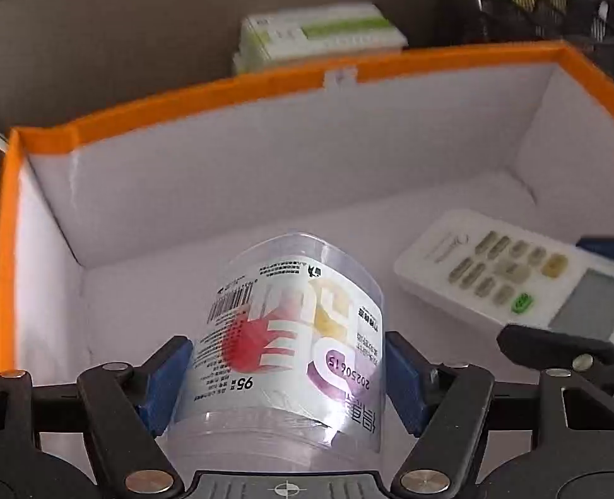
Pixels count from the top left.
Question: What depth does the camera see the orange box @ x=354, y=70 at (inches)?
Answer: Looks like 7.5 in.

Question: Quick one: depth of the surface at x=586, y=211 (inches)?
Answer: It's roughly 9.5 in from the lens.

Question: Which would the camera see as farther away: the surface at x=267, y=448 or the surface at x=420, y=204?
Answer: The more distant is the surface at x=420, y=204.

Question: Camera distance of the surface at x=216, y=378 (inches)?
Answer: It's 4.1 in away.

